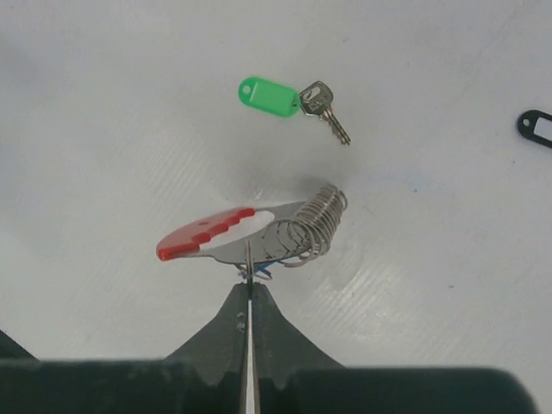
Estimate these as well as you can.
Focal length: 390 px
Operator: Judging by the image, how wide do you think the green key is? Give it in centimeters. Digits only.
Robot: 2.1
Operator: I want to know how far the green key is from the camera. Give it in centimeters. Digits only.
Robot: 29.4
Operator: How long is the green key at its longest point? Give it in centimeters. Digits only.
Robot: 4.8
